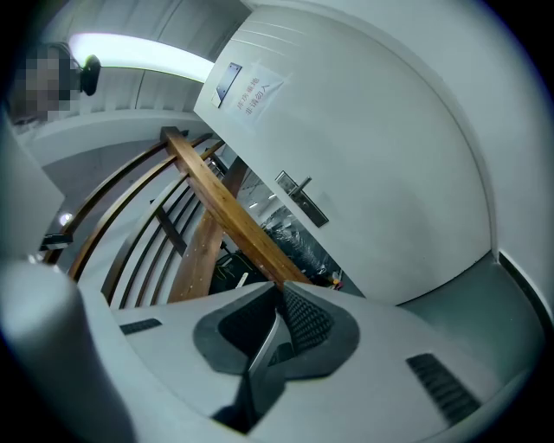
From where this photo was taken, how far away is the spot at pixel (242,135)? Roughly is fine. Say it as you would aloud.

Six hundred fifty-five millimetres.

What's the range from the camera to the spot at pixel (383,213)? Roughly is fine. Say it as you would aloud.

Five hundred two millimetres.

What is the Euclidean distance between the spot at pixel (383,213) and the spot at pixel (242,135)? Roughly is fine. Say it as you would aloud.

Eight hundred thirty-five millimetres.

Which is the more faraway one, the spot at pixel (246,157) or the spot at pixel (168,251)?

The spot at pixel (168,251).

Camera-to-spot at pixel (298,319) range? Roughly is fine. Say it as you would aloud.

Eighty-three millimetres.

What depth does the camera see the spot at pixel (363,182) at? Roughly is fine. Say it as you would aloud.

Four hundred ninety-seven millimetres.

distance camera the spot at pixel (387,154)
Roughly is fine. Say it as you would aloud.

Three hundred ninety-nine millimetres.

